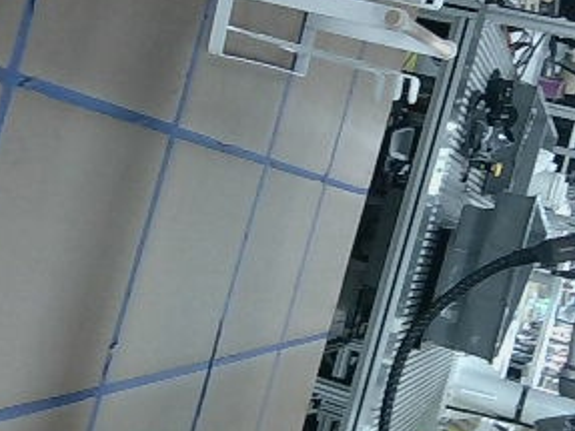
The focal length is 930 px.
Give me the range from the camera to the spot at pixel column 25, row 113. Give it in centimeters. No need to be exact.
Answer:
Roughly 64 cm from the viewpoint.
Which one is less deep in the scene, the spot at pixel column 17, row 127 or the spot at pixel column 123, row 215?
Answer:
The spot at pixel column 17, row 127, by the look of it.
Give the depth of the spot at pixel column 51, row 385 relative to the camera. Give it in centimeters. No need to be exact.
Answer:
The depth is 77 cm.
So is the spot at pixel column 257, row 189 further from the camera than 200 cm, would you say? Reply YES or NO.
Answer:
NO.
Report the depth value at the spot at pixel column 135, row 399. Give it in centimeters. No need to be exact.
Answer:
Its depth is about 92 cm.
